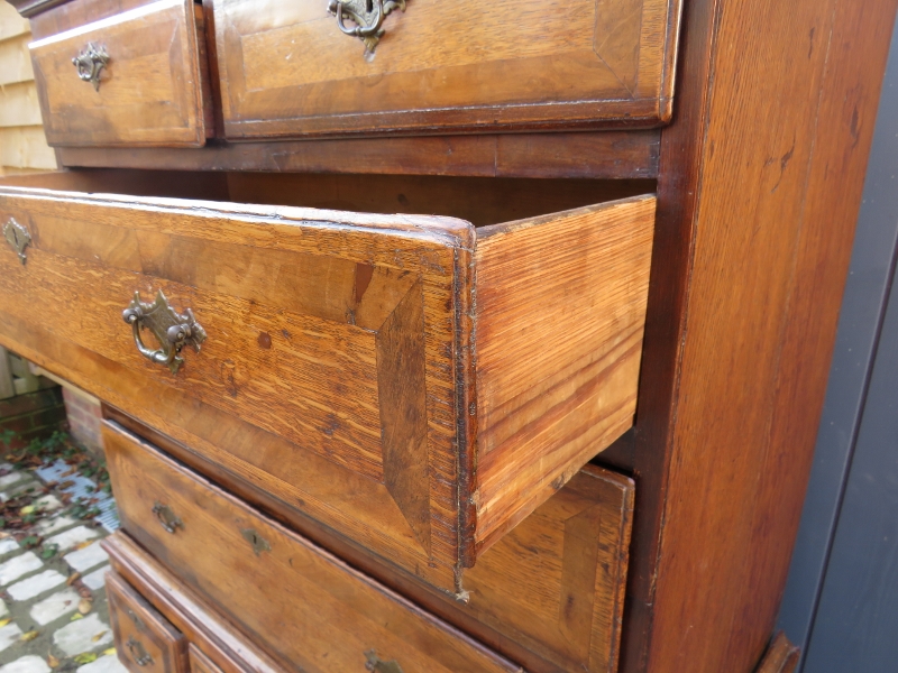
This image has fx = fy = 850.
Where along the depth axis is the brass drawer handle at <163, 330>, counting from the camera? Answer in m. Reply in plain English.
The distance between the lens and the brass drawer handle at <163, 330> is 0.625m.
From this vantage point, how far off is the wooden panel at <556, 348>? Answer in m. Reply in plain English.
The wooden panel at <556, 348> sits 0.520m from the camera.
